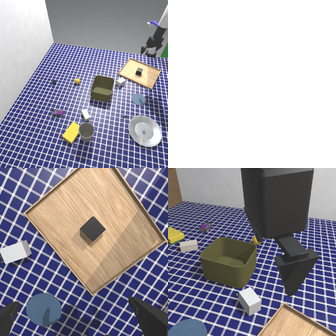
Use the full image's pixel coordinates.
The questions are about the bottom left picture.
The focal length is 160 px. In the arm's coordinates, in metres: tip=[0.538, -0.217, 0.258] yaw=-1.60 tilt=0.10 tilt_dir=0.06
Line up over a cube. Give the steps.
Cube: pixel (92, 228)
Going straight down, the gripper lands at: (73, 252)
Offset right in the picture ≈ 0.047 m
Offset up in the picture ≈ 0.059 m
Picture right, in the arm's axes = (cos(yaw), sin(yaw)) = (cos(-1.60), sin(-1.60)) = (-0.029, -1.000)
Picture up, in the arm's axes = (-sin(yaw), cos(yaw)) = (1.000, -0.029)
Move = offset right × picture right + offset up × picture up = 0.047 × (-0.029, -1.000) + 0.059 × (1.000, -0.029) = (0.058, -0.049) m
New position = tip + move = (0.538, -0.217) + (0.058, -0.049) = (0.596, -0.266) m
Distance to move = √(0.058² + (-0.049)²) = 0.076 m
Already lined up (within 0.02 m)? 0.076 ≥ 0.02, so no
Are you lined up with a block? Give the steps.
Block: pixel (15, 252)
Going straight down, the gripper lands at: (73, 252)
Offset right in the picture ≈ -0.134 m
Offset up in the picture ≈ 0.012 m
Picture right, in the arm's axes = (cos(yaw), sin(yaw)) = (cos(-1.60), sin(-1.60)) = (-0.029, -1.000)
Picture up, in the arm's axes = (-sin(yaw), cos(yaw)) = (1.000, -0.029)
Move = offset right × picture right + offset up × picture up = -0.134 × (-0.029, -1.000) + 0.012 × (1.000, -0.029) = (0.016, 0.134) m
New position = tip + move = (0.538, -0.217) + (0.016, 0.134) = (0.554, -0.083) m
Distance to move = √(0.016² + 0.134²) = 0.135 m
Lined up (within 0.02 m)? 0.135 ≥ 0.02, so no
